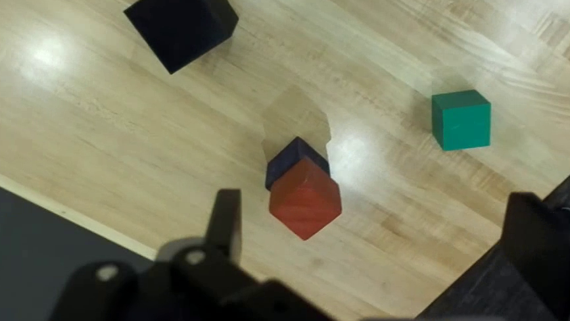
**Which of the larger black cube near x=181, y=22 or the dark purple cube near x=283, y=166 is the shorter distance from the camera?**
the larger black cube

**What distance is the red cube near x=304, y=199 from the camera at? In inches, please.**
about 17.5 inches

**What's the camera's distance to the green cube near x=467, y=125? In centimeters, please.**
about 46.1 centimeters

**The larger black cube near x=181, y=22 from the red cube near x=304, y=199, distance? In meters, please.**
about 0.189 meters

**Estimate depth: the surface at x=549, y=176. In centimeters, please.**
about 53.5 centimeters

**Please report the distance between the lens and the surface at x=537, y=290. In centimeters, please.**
about 14.0 centimeters

